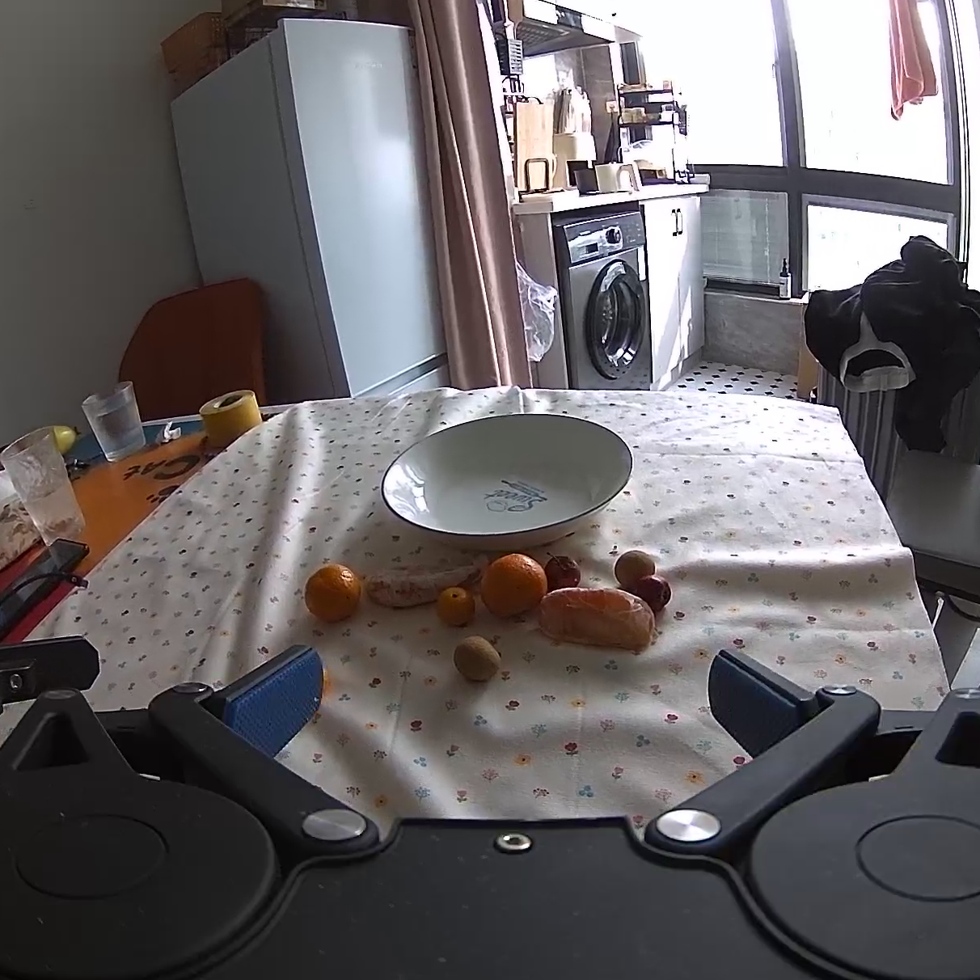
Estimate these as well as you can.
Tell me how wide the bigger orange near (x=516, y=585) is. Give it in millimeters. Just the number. 42
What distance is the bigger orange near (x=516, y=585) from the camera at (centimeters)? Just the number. 37.1
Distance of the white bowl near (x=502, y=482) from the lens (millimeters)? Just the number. 532
